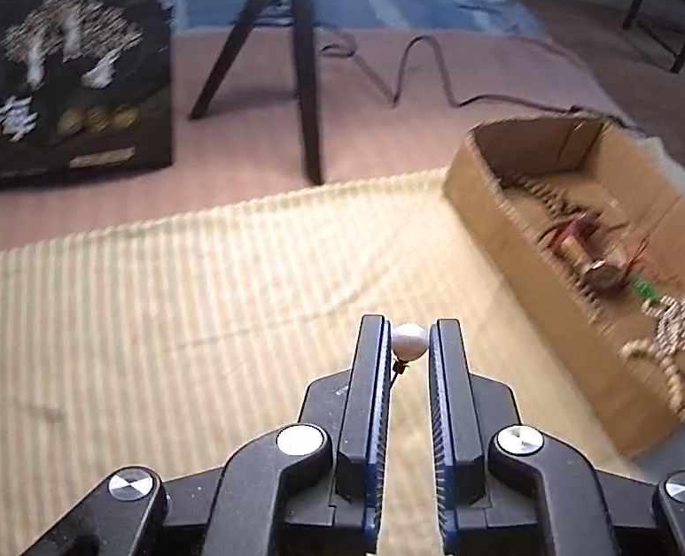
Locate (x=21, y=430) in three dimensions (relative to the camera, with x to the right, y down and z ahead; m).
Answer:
(-0.175, 0.089, 0.253)

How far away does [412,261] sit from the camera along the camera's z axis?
37.8 centimetres

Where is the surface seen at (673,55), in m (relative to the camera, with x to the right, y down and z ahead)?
(1.209, -0.790, 1.614)

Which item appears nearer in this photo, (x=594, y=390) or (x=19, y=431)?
(x=19, y=431)

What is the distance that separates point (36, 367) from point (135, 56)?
21.4cm

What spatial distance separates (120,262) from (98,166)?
0.089 m

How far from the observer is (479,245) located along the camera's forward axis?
0.395m

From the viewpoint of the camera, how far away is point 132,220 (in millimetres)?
362

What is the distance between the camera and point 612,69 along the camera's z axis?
145.8 centimetres

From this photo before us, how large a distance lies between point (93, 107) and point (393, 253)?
0.235 m

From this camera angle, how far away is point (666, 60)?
5.354 ft

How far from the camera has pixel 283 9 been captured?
629 mm

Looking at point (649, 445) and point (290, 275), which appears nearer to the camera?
point (649, 445)

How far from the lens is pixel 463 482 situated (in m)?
0.078

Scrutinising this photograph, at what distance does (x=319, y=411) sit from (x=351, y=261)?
27.1cm

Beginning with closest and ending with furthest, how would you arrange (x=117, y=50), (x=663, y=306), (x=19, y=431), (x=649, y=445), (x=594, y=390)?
1. (x=19, y=431)
2. (x=649, y=445)
3. (x=594, y=390)
4. (x=117, y=50)
5. (x=663, y=306)

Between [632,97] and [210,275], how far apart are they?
146.2 centimetres

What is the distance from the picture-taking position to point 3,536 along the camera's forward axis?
8.47 inches

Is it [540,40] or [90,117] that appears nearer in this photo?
[90,117]

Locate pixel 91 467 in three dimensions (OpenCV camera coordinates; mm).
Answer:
(-131, 102, 252)

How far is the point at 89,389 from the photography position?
27.9 centimetres

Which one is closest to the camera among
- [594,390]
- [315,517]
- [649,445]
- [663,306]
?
[315,517]

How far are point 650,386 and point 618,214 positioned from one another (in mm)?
228
